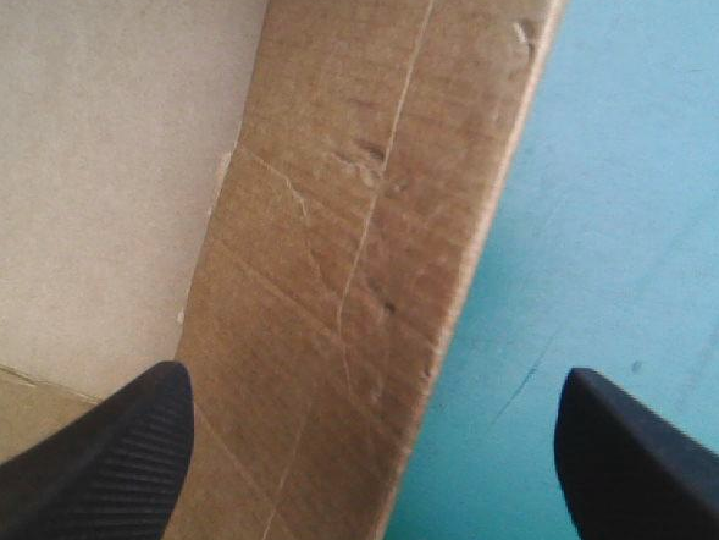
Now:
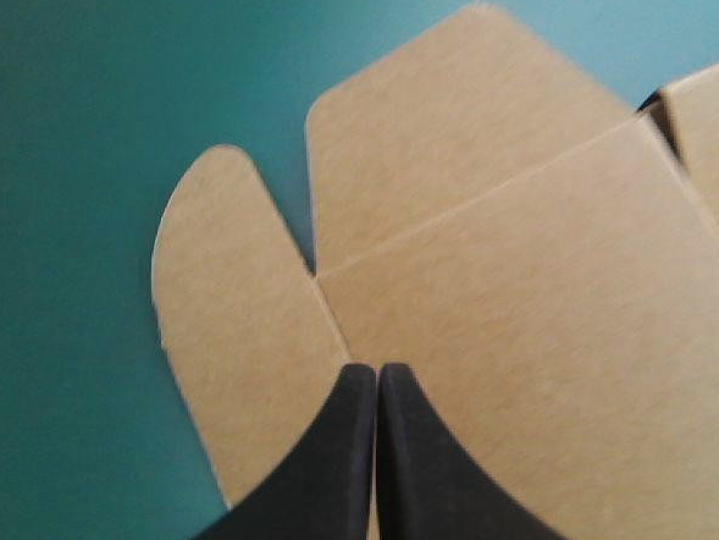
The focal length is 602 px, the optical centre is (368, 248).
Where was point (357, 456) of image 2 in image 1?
on the gripper
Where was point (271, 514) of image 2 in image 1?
on the gripper
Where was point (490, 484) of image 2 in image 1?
on the gripper
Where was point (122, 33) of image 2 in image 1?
out of view
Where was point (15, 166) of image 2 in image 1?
out of view
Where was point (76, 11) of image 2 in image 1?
out of view
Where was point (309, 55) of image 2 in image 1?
out of view
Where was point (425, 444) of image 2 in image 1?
on the gripper
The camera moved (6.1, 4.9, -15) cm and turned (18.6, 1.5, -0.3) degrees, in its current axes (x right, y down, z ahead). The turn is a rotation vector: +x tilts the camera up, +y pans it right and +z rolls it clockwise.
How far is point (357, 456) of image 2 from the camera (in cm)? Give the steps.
Same point in image 1: it moves with the camera, so can't triangulate
Depth ≈ 8.5 cm
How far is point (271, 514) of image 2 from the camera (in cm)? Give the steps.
Same point in image 1: it moves with the camera, so can't triangulate
Depth ≈ 7.0 cm
